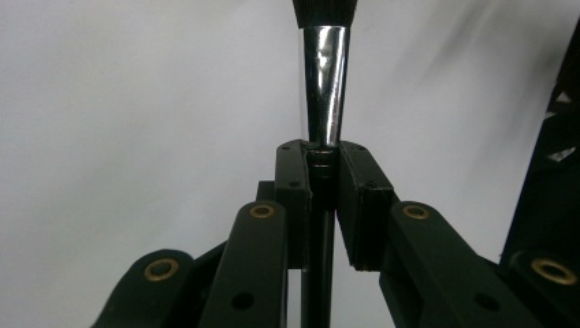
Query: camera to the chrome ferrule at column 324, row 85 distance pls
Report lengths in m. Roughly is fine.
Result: 0.08 m
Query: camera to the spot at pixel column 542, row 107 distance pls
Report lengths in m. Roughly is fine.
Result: 0.30 m
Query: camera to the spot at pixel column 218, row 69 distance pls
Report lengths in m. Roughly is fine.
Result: 0.19 m
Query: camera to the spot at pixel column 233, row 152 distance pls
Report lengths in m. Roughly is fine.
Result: 0.18 m
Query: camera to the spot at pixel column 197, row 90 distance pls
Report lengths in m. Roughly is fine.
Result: 0.18 m
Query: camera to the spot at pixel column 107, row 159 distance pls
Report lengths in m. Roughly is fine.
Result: 0.16 m
